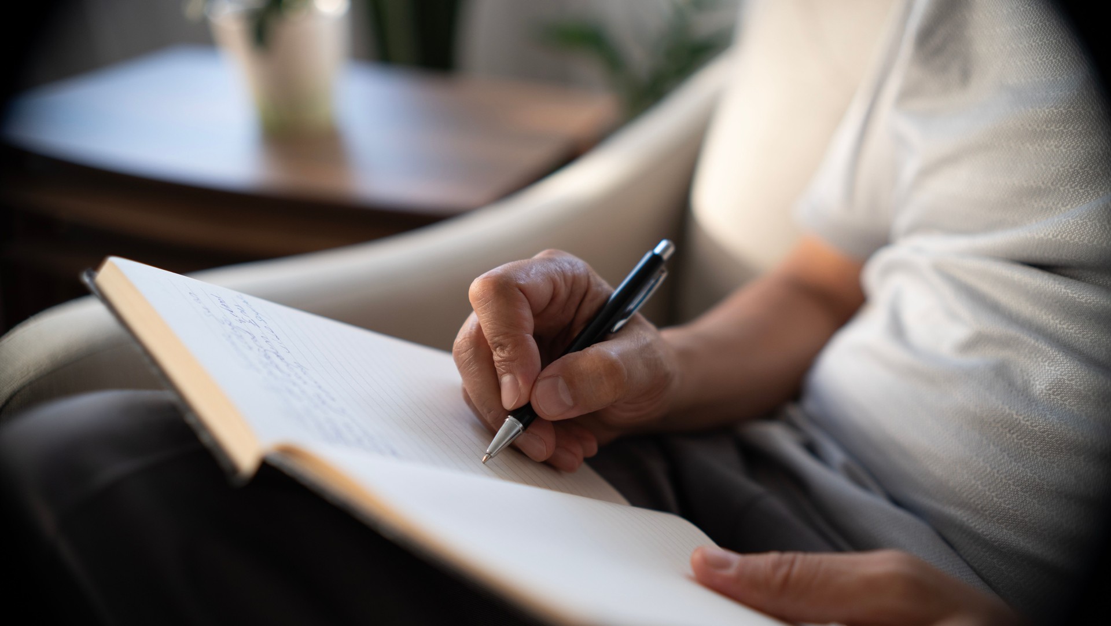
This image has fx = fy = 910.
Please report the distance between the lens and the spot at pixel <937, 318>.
about 43.1 cm
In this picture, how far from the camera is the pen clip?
about 41.2 cm
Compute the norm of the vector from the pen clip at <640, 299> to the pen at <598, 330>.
about 2.8 cm
